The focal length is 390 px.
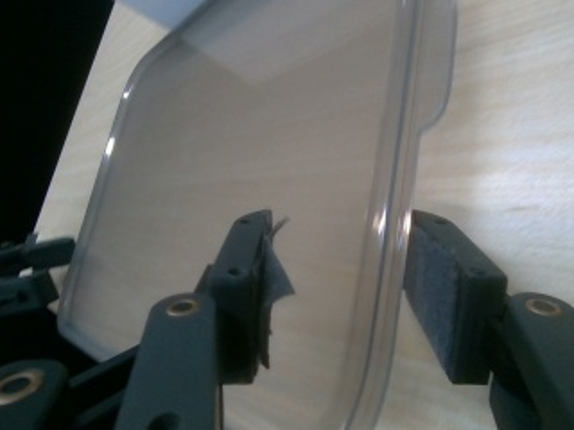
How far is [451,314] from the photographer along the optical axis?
0.239ft

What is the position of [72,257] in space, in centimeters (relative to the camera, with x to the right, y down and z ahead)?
(-20.2, 4.0, 37.5)

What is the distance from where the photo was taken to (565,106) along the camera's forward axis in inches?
3.95

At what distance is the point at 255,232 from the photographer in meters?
0.092

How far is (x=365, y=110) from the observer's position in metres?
0.153

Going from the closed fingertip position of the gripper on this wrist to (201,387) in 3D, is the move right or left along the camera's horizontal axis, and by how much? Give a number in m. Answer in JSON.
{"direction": "left", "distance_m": 0.025}

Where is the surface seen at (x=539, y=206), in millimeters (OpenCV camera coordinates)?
(66, -2, 99)

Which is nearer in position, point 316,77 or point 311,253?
point 311,253

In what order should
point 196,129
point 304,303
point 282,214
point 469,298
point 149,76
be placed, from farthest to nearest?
point 149,76
point 196,129
point 282,214
point 304,303
point 469,298

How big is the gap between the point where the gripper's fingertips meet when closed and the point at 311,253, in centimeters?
4.3

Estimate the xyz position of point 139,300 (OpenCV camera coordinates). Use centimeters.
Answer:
(-9.7, 5.6, 25.9)

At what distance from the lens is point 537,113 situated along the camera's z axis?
0.346ft

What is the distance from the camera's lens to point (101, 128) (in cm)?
43.9

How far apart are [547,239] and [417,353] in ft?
0.146

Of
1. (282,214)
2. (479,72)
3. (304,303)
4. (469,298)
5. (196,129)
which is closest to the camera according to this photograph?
(469,298)

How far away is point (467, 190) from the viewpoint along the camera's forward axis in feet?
0.345

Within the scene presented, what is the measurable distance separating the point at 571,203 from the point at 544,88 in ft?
0.114

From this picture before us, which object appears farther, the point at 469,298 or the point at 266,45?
the point at 266,45

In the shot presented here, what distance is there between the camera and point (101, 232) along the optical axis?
1.133ft

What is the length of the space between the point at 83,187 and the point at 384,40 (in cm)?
37.9

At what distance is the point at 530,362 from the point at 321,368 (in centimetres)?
7.8

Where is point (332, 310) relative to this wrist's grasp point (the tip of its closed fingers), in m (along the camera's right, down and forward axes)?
(0.002, 0.025, 0.017)

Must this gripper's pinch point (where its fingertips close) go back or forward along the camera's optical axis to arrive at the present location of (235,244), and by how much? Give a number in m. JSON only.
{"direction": "back", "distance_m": 0.025}

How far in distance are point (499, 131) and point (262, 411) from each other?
12.9 cm

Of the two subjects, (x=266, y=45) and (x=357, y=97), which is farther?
(x=266, y=45)

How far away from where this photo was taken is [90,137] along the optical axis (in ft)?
1.523
